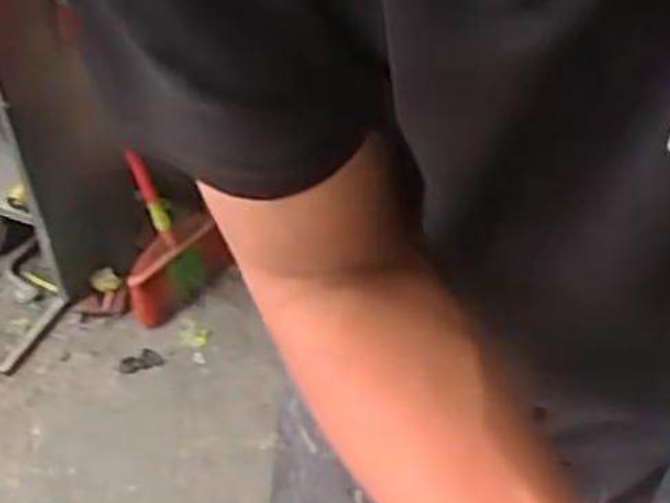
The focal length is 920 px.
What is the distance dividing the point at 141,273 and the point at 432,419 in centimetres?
127.1

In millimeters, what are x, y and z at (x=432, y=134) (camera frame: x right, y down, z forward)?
(31, -37, 305)

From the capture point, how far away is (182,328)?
1647 millimetres

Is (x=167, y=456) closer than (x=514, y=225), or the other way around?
(x=514, y=225)

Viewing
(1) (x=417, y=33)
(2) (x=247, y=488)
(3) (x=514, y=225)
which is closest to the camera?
(1) (x=417, y=33)

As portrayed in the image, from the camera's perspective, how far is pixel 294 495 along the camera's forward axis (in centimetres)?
88.2

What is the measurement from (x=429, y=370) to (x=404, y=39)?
153 millimetres

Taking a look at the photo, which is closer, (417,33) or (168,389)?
(417,33)

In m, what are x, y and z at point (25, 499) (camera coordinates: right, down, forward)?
(-0.506, 0.406, 1.444)

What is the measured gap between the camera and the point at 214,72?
0.997 ft

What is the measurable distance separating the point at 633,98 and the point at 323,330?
0.17 metres

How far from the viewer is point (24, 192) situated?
1391 millimetres

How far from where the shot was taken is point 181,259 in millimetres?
1620

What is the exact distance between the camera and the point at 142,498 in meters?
1.46

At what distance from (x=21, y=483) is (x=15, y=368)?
7.98 inches

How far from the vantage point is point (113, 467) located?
1.49 m

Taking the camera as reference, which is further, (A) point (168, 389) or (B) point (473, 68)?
(A) point (168, 389)

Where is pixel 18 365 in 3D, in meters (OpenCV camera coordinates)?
(-0.551, 0.198, 1.551)

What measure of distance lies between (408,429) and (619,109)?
0.15m

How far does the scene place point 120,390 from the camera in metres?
1.56

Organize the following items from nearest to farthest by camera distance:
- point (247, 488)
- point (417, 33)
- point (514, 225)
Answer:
1. point (417, 33)
2. point (514, 225)
3. point (247, 488)

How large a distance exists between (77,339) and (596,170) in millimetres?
1380

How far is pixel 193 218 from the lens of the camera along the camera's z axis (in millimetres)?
1636
